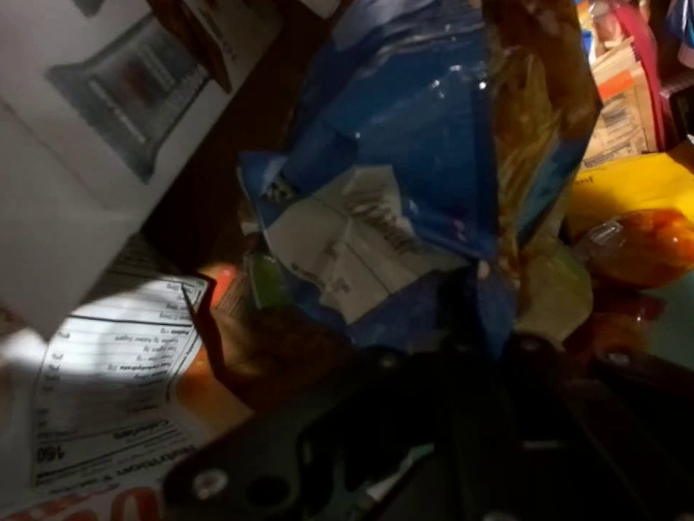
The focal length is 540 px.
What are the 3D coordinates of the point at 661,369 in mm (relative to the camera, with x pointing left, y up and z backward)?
(-68, -24, -114)

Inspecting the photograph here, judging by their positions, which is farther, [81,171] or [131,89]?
[131,89]

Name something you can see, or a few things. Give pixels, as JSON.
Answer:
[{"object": "wrapper", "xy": [412, 137]}]

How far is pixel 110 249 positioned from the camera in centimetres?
12.7

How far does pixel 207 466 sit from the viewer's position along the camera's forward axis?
0.090 metres

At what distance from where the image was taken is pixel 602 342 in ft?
0.739

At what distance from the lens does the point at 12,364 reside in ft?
0.923

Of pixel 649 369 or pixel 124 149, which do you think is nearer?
pixel 649 369

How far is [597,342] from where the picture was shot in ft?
0.742

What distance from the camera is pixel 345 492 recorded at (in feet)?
0.358

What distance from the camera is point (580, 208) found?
279mm

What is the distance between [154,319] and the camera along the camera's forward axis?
0.340 metres

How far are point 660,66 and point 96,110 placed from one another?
30.1cm

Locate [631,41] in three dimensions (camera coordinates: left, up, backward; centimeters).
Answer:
(-15.5, 11.9, -28.7)

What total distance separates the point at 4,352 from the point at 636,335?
30.1cm

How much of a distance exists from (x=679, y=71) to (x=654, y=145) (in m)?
0.044

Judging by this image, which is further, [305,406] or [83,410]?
[83,410]

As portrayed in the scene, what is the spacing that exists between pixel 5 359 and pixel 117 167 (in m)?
0.199
